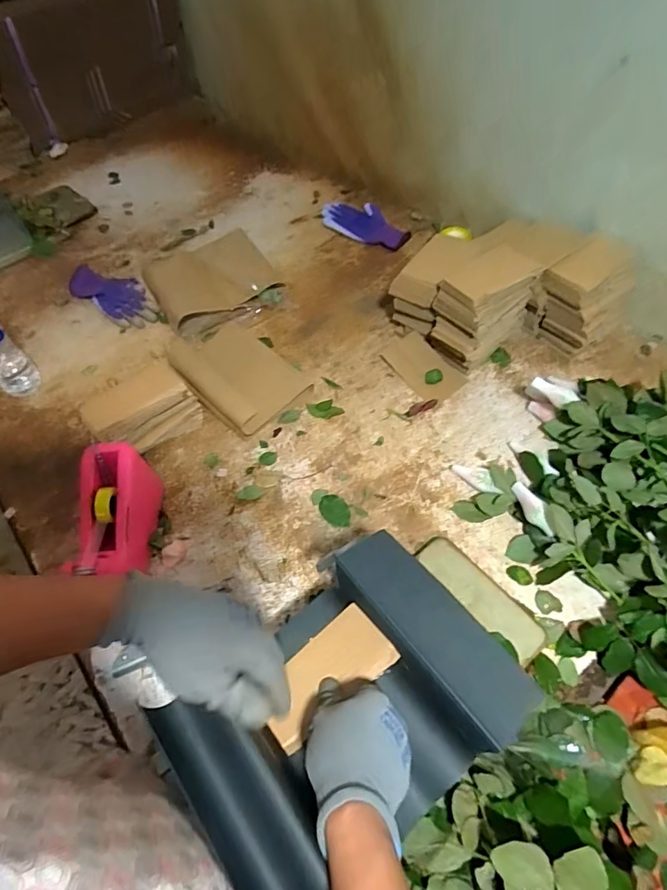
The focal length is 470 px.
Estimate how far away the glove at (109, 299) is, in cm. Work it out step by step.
Endpoints: (75, 269), (156, 321)
True span ≈ 19.0 cm
Apparent span = √((156 − 75)² + (321 − 269)²) = 96 px
Distance from the camera = focal length × true span / apparent span = 470 × 19.0 / 96 = 93.0 cm
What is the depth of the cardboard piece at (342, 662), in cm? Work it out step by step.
Endpoints: (269, 726), (378, 628)
True span ≈ 14.7 cm
Apparent span = √((378 − 269)² + (726 − 628)²) = 147 px
Distance from the camera = focal length × true span / apparent span = 470 × 14.7 / 147 = 47.0 cm
